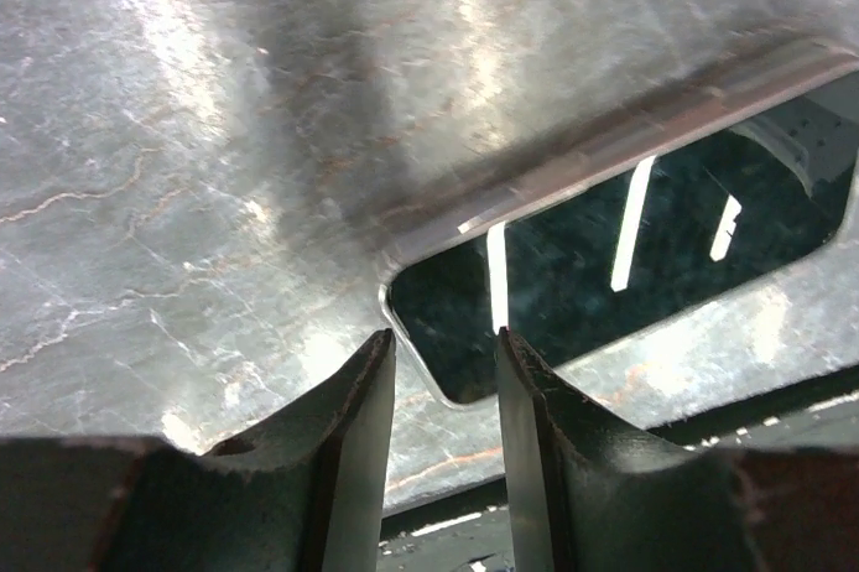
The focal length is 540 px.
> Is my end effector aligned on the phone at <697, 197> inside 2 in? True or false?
false
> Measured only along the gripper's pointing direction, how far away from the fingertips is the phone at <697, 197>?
35 mm from the fingertips.
